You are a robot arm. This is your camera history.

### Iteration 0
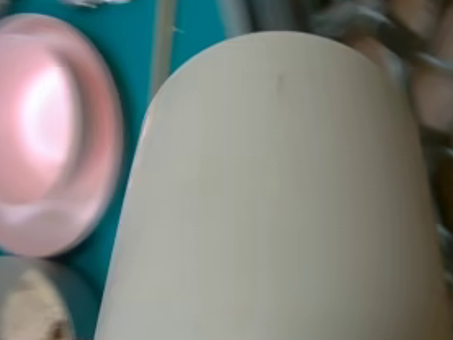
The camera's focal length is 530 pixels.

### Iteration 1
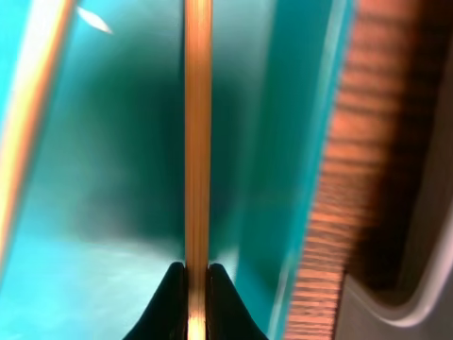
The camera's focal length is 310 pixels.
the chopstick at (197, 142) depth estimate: 93 mm
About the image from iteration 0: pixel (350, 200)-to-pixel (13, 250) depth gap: 342 mm
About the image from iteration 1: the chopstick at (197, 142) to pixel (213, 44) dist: 28 mm
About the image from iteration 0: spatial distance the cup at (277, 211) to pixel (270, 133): 18 mm
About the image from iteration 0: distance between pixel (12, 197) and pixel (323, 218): 399 mm
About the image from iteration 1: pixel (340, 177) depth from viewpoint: 103 mm
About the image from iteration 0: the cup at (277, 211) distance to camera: 84 mm
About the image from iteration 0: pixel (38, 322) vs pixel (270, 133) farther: pixel (38, 322)
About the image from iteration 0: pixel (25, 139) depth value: 440 mm
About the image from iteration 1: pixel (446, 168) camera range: 100 mm
